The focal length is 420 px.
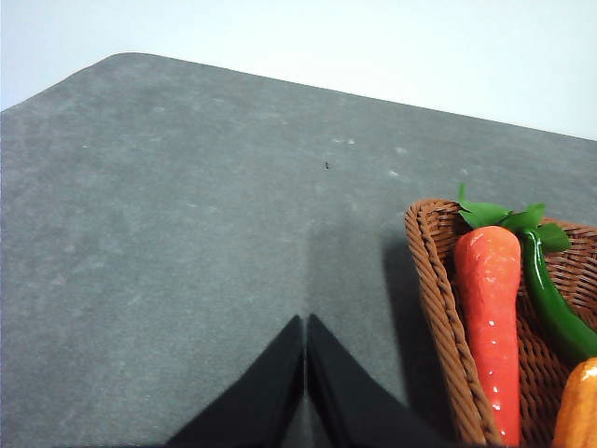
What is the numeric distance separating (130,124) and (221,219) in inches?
8.01

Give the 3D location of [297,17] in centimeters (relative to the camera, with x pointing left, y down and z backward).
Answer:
(2.1, -32.1, -66.3)

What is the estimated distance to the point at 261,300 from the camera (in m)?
0.29

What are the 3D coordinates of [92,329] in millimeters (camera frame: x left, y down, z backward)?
(128, 63, -251)

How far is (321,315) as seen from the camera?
0.29 meters

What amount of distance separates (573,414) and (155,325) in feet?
0.76

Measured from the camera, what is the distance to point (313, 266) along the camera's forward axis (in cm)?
33.4

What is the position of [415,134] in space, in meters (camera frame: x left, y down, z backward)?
(-0.154, -0.130, -0.620)

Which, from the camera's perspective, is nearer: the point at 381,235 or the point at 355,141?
the point at 381,235

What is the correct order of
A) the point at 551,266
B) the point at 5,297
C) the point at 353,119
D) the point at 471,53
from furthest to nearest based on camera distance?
the point at 471,53
the point at 353,119
the point at 551,266
the point at 5,297

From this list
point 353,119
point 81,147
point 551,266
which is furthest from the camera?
point 353,119

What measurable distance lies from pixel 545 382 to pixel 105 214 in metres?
0.34

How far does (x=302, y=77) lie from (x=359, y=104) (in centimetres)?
10.8

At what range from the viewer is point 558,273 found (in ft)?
1.08

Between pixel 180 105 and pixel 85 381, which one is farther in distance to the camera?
pixel 180 105

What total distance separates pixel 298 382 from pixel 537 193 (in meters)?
0.51

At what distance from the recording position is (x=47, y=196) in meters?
0.35

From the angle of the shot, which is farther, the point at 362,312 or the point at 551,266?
the point at 551,266

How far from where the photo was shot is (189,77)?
0.65 meters

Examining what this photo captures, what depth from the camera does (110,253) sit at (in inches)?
12.05

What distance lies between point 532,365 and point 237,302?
0.20 metres

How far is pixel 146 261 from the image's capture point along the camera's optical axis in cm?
30.5

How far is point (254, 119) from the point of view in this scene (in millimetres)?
559
